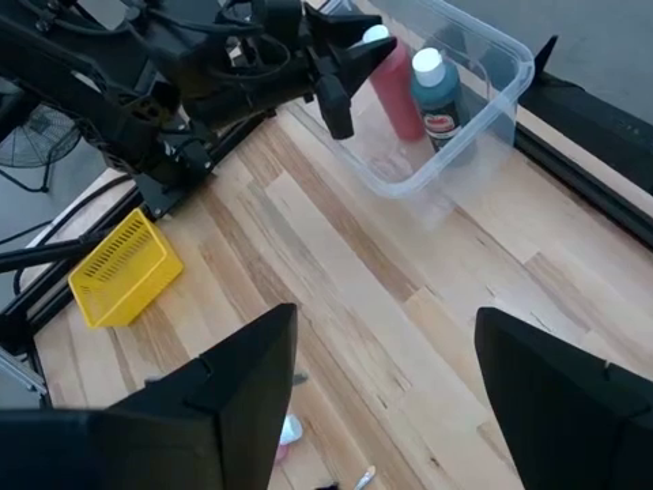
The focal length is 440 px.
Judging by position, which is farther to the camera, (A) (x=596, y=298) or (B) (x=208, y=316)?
(B) (x=208, y=316)

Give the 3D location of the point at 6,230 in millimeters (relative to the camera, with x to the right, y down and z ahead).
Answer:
(-1669, -75, 2371)

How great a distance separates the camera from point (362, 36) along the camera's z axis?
45.4cm

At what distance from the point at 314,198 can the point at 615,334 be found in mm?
387

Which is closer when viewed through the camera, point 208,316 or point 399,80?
point 399,80

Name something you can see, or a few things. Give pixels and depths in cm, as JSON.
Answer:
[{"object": "bottle", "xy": [399, 93], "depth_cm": 48.3}]

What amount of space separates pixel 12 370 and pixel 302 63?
632 millimetres

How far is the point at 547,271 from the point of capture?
457mm

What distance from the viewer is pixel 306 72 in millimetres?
419

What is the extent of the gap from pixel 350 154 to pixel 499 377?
1.182 ft

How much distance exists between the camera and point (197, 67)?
357mm

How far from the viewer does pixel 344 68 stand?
0.407 m

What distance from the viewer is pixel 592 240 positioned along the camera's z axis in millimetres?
449

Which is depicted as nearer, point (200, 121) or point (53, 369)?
point (200, 121)

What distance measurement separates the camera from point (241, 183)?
26.69 inches

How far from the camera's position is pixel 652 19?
139.5cm

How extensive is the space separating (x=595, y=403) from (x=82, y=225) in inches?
33.77

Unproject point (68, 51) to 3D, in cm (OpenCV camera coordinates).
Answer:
(-22.9, -17.2, 40.2)
